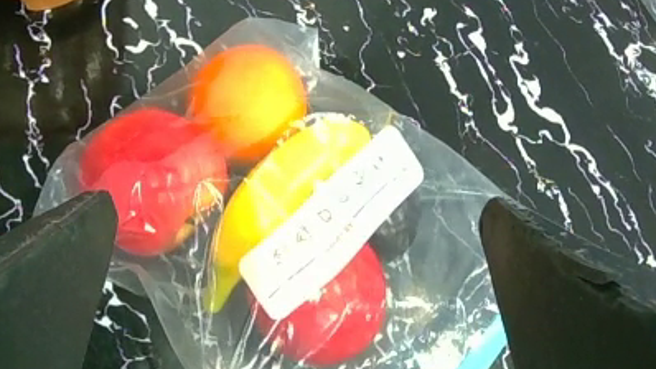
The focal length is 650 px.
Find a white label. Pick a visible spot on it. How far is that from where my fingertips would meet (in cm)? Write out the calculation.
Where the fingertips would meet: at (297, 206), depth: about 14.9 cm
White label: at (332, 221), depth: about 34.0 cm
Forward = object depth - fingertip depth = 34.0 - 14.9 = 19.1 cm
Right of the fingertips: about 1.6 cm
Down from the fingertips: about 3.3 cm
Distance = sqrt(forward^2 + right^2 + down^2) = sqrt(19.1^2 + 1.6^2 + 3.3^2) = 19.4 cm
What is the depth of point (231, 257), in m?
0.334
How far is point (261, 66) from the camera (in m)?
0.386
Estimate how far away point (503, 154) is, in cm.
50.6
